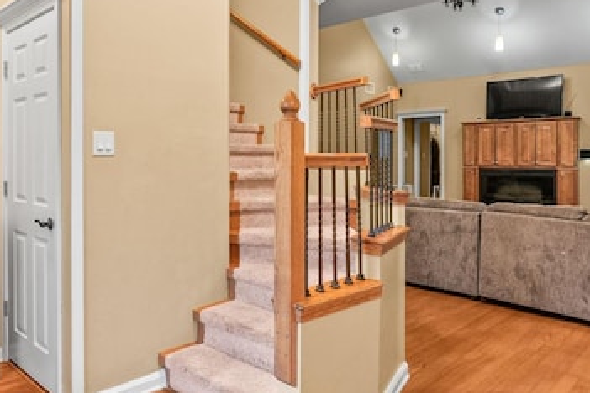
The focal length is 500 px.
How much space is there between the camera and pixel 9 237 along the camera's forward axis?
3.07 metres

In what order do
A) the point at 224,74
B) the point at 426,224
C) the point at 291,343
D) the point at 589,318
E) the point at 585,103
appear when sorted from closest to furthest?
1. the point at 291,343
2. the point at 224,74
3. the point at 589,318
4. the point at 426,224
5. the point at 585,103

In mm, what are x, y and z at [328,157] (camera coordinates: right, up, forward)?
(141, 184, 2319)

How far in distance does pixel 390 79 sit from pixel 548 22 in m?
2.78

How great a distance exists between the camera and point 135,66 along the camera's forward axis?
8.44 feet

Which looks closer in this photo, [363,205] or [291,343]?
[291,343]

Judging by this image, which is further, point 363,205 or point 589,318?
point 589,318

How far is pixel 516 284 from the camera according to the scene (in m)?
4.66

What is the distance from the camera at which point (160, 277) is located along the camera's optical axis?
2798 mm

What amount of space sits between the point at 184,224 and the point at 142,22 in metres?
1.16

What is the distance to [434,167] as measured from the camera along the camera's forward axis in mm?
10015

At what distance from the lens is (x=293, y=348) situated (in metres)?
2.15

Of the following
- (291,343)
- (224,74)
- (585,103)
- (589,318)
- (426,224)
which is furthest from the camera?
(585,103)

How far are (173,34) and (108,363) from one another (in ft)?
6.01

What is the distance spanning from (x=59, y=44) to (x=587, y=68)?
333 inches

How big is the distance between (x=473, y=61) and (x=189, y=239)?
24.9 ft

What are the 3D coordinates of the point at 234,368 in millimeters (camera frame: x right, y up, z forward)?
(-337, -910, 2715)

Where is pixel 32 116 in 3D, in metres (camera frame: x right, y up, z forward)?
(-1.54, 0.47, 2.74)

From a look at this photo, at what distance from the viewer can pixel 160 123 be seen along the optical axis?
2.72m

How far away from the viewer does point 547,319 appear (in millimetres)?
4480

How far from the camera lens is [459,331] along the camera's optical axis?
4.11 m

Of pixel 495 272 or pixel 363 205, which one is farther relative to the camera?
pixel 495 272

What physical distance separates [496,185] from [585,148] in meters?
1.40
